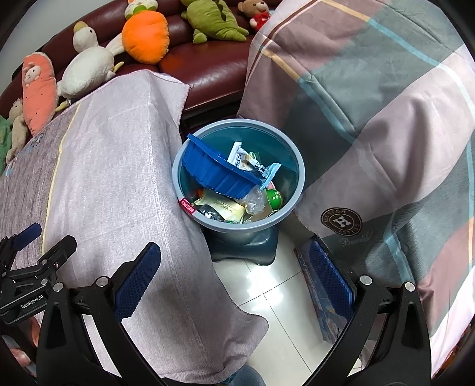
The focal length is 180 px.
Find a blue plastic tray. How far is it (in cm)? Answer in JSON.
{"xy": [210, 168], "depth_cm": 26.8}
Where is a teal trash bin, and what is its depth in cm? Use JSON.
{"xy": [253, 241], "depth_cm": 49.4}
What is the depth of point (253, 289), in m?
0.589
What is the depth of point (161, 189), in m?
0.230
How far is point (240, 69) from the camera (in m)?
0.531
